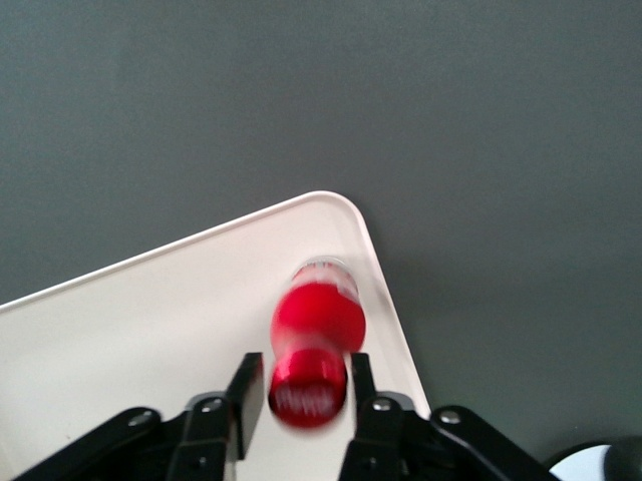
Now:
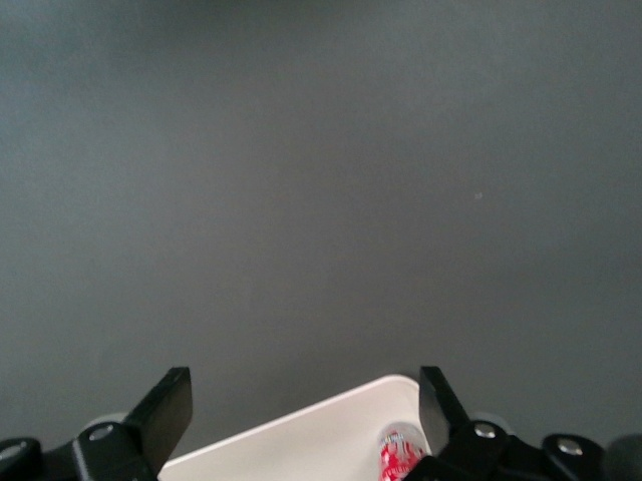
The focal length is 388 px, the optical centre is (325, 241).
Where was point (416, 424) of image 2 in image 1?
[346, 263]
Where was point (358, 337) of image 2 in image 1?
[276, 135]
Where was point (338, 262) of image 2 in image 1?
[254, 17]
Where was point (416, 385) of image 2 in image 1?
[351, 205]
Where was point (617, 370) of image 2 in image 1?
[598, 201]
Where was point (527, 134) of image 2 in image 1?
out of view
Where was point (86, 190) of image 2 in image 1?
out of view
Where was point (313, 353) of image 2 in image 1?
[210, 156]
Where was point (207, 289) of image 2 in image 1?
[49, 44]
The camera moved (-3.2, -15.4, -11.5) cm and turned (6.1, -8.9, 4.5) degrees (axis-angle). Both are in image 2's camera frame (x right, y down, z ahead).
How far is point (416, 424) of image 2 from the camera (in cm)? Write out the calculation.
Same point in image 1: (346, 263)
Lens distortion: small
Corrected for the turn = (346, 263) rotated by (-6.1, 8.9, -4.5) degrees = (411, 302)
Parallax in y = 302 − 424 = -122 px
Pixels from centre = 302 − 241 = 61 px
Depth = (focal length × move down − pixels from centre × move ahead) ÷ parallax = (388 × (-15.4) − 61 × (-11.5)) ÷ (-122) = (-5975.2 − (-701.5)) ÷ (-122) = -5273.7 ÷ (-122) = 43.2 cm
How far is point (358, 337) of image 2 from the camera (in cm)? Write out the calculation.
Same point in image 1: (276, 135)
Lens distortion: small
Corrected for the turn = (276, 135) rotated by (-6.1, 8.9, -4.5) degrees = (331, 181)
Parallax in y = 181 − 337 = -156 px
Pixels from centre = 181 − 241 = -60 px
Depth = (focal length × move down − pixels from centre × move ahead) ÷ parallax = (388 × (-15.4) − (-60) × (-11.5)) ÷ (-156) = (-5975.2 − 690) ÷ (-156) = -6665.2 ÷ (-156) = 42.7 cm
